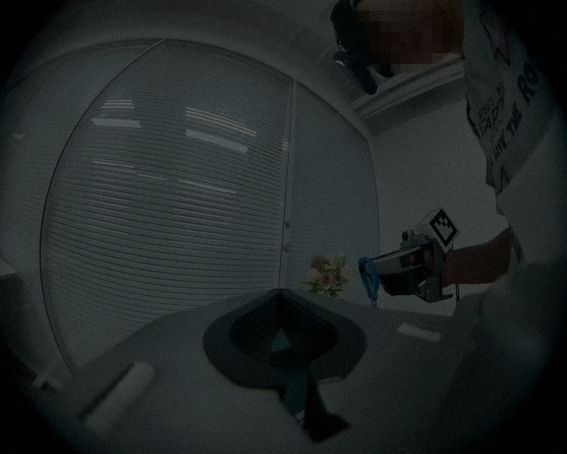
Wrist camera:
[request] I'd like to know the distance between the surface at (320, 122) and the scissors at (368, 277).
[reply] 113.0cm.
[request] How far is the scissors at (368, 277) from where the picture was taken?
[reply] 19.9cm.
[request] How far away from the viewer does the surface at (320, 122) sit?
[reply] 87.3cm.
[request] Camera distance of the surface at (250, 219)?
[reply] 54.0cm.
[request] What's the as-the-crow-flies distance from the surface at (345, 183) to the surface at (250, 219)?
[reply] 77.0cm.
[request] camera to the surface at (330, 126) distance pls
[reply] 94.1cm.
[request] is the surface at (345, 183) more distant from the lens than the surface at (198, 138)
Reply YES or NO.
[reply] YES.
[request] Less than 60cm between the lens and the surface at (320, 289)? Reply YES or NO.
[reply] YES.
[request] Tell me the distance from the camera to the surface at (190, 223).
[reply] 41.8cm.
